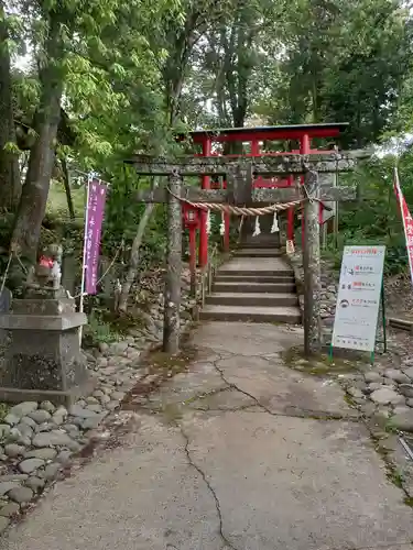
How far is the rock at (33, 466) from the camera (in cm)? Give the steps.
Opposite edges: (19, 470), (44, 460)
Physical size ≈ 21.7 cm
Size in the image = √((44 − 19)² + (470 − 460)²) = 27 px
Focal length ≈ 420 px
Depth = focal length × physical size ÷ size in the image = 420 × 21.7 ÷ 27 = 337.6 cm
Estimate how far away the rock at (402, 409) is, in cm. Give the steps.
Opposite edges: (392, 410), (411, 408)
Physical size ≈ 20.9 cm
Size in the image = √((411 − 392)² + (410 − 408)²) = 19 px
Depth = focal length × physical size ÷ size in the image = 420 × 20.9 ÷ 19 = 462.0 cm
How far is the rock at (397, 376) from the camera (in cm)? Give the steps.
Opposite edges: (385, 370), (410, 382)
Physical size ≈ 36.7 cm
Size in the image = √((410 − 385)² + (382 − 370)²) = 28 px
Depth = focal length × physical size ÷ size in the image = 420 × 36.7 ÷ 28 = 550.5 cm
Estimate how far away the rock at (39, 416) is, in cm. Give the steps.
Opposite edges: (27, 415), (50, 415)
Physical size ≈ 23.4 cm
Size in the image = 50 − 27 = 23 px
Depth = focal length × physical size ÷ size in the image = 420 × 23.4 ÷ 23 = 427.3 cm
